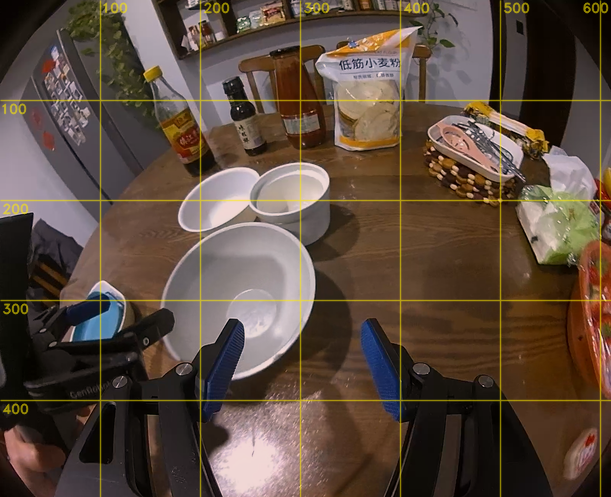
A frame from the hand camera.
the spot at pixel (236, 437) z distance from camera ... 16.2 cm.
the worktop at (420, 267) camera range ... 21.8 cm.
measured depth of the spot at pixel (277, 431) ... 16.1 cm.
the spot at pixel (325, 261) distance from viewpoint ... 24.6 cm.
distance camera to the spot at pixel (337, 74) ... 25.5 cm.
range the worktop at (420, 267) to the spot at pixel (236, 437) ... 24.0 cm.
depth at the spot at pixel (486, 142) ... 23.5 cm.
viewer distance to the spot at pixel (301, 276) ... 19.4 cm.
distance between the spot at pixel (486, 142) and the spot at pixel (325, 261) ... 30.1 cm.
